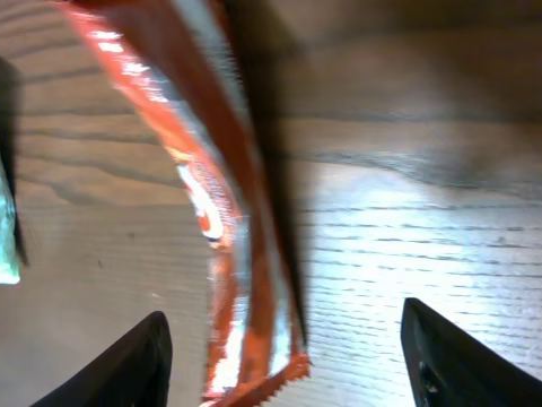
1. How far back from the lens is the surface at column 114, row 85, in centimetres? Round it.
15 cm
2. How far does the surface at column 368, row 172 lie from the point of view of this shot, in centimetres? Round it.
12 cm
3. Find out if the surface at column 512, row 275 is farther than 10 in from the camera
No
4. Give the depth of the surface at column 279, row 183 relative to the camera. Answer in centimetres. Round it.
14 cm
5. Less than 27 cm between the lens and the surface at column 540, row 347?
Yes
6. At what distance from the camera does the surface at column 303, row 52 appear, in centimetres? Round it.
12 cm
